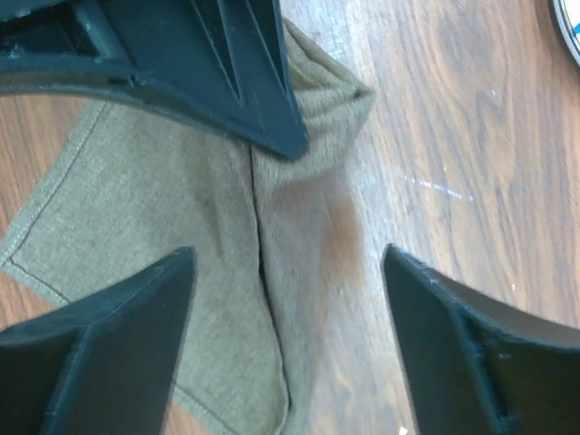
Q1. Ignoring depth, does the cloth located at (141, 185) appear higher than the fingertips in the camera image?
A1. Yes.

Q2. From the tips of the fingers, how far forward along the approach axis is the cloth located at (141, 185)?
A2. 9.1 centimeters.

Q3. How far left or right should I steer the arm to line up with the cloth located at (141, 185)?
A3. 9.5 centimeters to the left.

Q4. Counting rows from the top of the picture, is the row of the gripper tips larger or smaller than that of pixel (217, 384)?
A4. Smaller.

